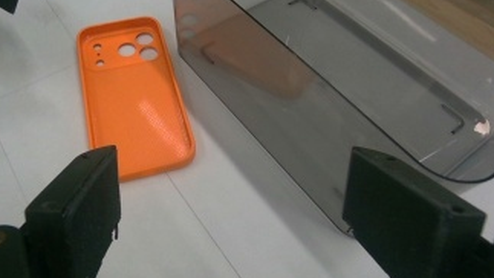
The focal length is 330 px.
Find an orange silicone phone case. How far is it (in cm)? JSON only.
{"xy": [135, 110], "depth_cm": 26.8}
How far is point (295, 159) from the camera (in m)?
0.220
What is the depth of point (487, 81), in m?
0.282
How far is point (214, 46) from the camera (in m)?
0.232
